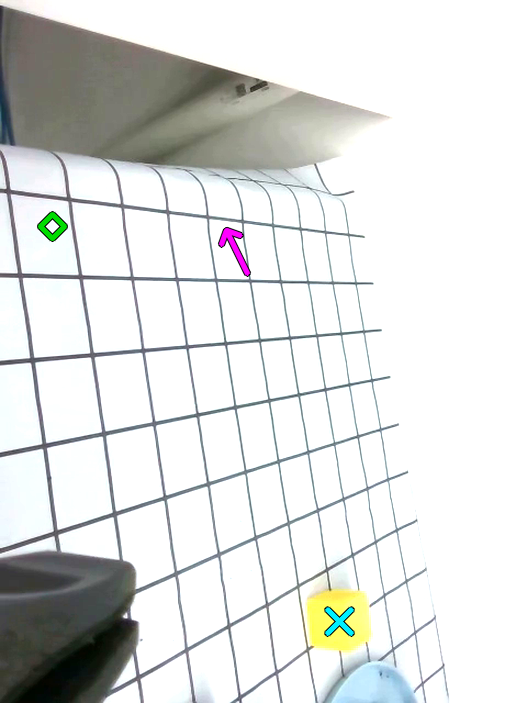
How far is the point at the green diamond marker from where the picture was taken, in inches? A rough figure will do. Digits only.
16
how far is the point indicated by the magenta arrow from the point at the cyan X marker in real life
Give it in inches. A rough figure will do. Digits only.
13
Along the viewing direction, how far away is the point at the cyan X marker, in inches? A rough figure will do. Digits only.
21
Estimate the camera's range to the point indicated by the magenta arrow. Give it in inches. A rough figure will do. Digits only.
21
